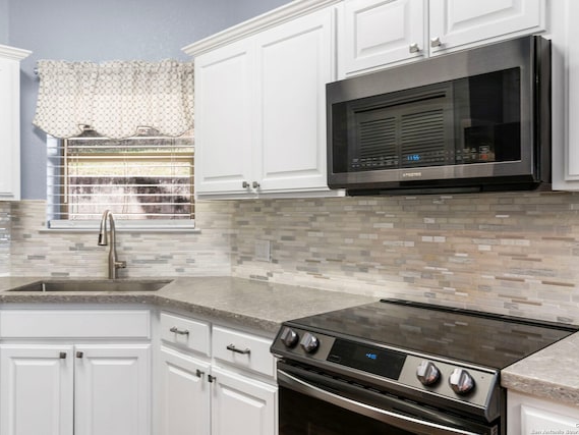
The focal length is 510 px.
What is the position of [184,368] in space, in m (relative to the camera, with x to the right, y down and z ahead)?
(-0.45, 0.64, 2.18)

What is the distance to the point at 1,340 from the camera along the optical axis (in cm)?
236

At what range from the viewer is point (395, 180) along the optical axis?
67.6 inches

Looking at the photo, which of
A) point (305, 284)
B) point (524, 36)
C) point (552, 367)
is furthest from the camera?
point (305, 284)

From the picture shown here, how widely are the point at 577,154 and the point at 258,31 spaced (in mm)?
1454

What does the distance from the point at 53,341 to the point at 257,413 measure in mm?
1117

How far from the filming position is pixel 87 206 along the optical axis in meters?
3.03

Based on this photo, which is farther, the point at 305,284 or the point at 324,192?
the point at 305,284

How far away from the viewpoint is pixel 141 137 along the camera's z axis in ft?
9.85

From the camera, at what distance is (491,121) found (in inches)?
58.4

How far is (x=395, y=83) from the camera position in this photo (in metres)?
1.71

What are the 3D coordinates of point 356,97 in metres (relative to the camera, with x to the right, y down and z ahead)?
(0.24, -0.43, 1.83)

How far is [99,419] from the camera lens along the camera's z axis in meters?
2.38

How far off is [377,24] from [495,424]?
1.35m

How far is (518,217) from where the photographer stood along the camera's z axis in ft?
5.82

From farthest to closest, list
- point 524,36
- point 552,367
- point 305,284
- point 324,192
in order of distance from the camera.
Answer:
1. point 305,284
2. point 324,192
3. point 524,36
4. point 552,367

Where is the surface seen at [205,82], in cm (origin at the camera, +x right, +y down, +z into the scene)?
(-43, -69, 260)

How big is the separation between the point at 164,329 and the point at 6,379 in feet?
2.57

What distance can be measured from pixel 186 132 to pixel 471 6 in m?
1.82

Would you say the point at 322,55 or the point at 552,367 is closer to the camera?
the point at 552,367

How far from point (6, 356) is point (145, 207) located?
3.48ft

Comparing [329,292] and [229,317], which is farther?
[329,292]

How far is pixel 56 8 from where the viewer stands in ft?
9.87
